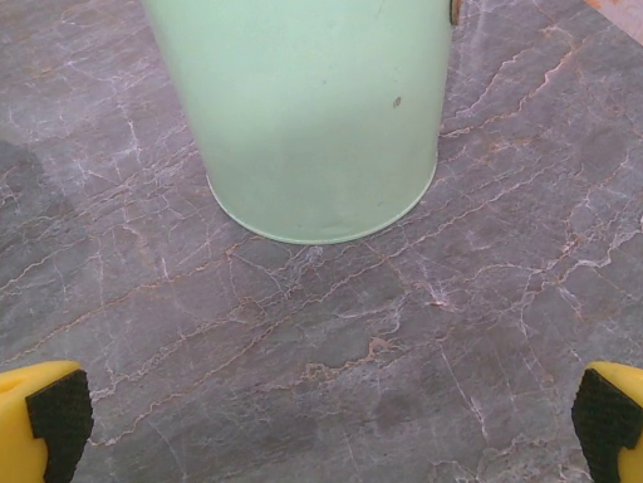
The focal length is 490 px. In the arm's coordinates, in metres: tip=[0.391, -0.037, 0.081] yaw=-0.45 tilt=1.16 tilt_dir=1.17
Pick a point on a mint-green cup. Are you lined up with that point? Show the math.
Mint-green cup: at (302, 67)
Spot straight below the gripper: (353, 466)
Offset right in the image ≈ -0.007 m
Offset up in the image ≈ 0.080 m
Image right, in the arm's axes = (cos(yaw), sin(yaw)) = (cos(-0.45), sin(-0.45)) = (0.900, -0.435)
Image up, in the arm's axes = (-sin(yaw), cos(yaw)) = (0.435, 0.900)
Move = offset right * image right + offset up * image up = -0.007 * (0.900, -0.435) + 0.080 * (0.435, 0.900) = (0.028, 0.075) m
Goal = tip + move = (0.391, -0.037) + (0.028, 0.075) = (0.419, 0.038) m
Distance to move = sqrt(0.028^2 + 0.075^2) = 0.080 m
Lined up (within 0.02 m)? 0.080 >= 0.02, so no
